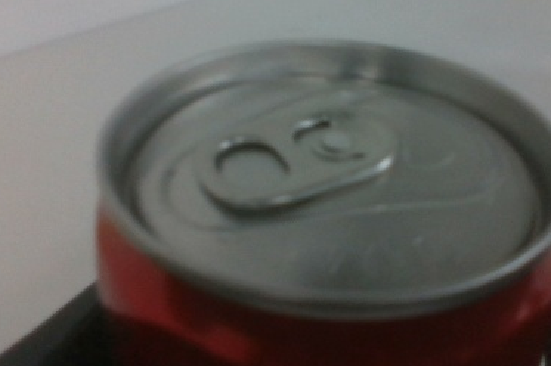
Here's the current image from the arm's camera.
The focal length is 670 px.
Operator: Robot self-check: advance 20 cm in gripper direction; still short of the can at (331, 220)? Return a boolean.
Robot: False
